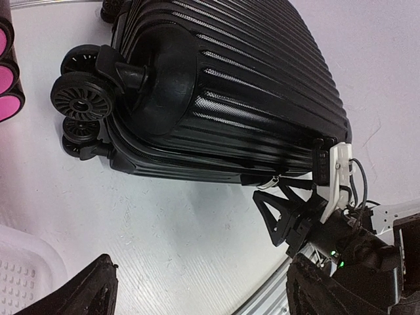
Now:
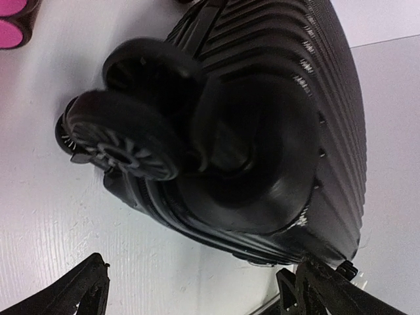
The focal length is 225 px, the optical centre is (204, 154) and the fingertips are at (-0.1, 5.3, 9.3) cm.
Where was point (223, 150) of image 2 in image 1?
[130, 77]
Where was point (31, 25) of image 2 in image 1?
[21, 90]
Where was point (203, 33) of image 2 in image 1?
[121, 32]
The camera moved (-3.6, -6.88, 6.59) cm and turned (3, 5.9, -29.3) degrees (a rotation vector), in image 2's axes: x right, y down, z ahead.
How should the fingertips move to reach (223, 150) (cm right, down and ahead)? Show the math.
Match in image 1: (130, 77)
Lens distortion: too large to triangulate
Depth by eye ≈ 8.7 cm
Right of the camera = (x − centre x) × depth ÷ focal length = (223 − 204) × 8.7 ÷ 225 = 0.7 cm
Down from the camera = (y − centre y) × depth ÷ focal length = (150 − 154) × 8.7 ÷ 225 = -0.2 cm
From the fingertips = (right, down, depth) − fingertips = (0.7, -0.2, 8.7) − (-0.1, 5.3, 9.3) = (0.8, -5.5, -0.6) cm
Between the fingers? no
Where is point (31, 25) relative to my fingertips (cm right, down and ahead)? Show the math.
Match in image 1: (21, 90)
Lens distortion: too large to triangulate
Depth by eye ≈ 13.9 cm
Right of the camera ≈ -15.8 cm
Down from the camera ≈ -11.7 cm
From the fingertips = (right, down, depth) − fingertips = (-15.8, -11.7, 13.9) − (-0.1, 5.3, 9.3) = (-15.7, -17.0, 4.6) cm
Between the fingers? no
